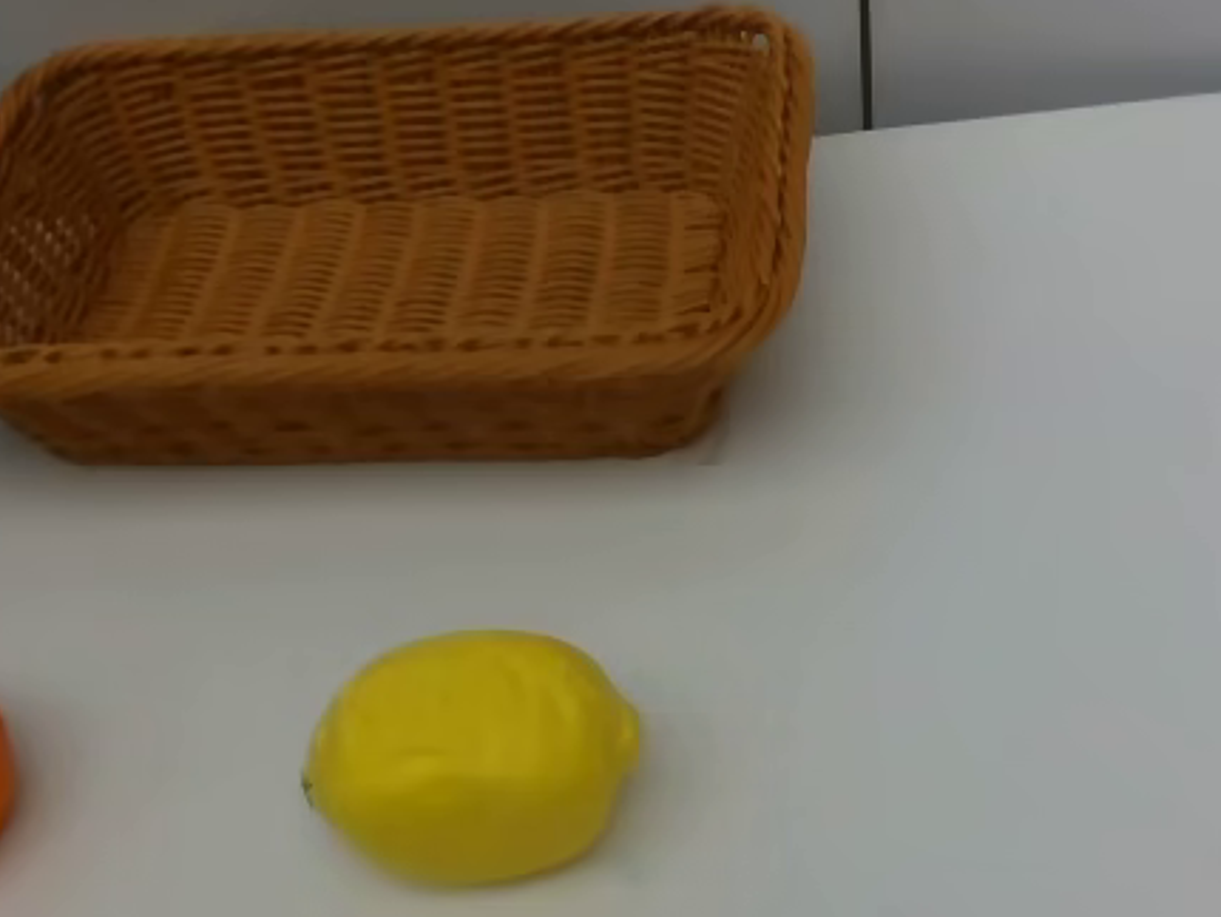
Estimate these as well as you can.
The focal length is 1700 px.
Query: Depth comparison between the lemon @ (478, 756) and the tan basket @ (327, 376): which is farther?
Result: The tan basket
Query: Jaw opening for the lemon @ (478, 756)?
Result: 8.5 cm
